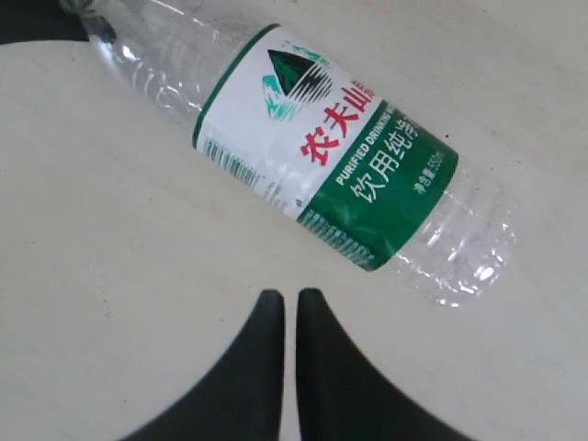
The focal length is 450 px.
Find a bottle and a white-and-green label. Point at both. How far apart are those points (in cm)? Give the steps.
Bottle: pixel (335, 156), depth ~ 15.8 cm
White-and-green label: pixel (288, 123), depth ~ 15.8 cm
Gap across the image ~ 2.0 cm
Depth gap = 15.8 - 15.8 = 0.0 cm
Total distance = sqrt(gap across the image**2 + depth gap**2) = sqrt(2.0**2 + 0.0**2) = 2.0 cm
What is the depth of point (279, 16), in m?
0.228
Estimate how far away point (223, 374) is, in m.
0.077
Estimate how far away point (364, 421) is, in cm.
6.4
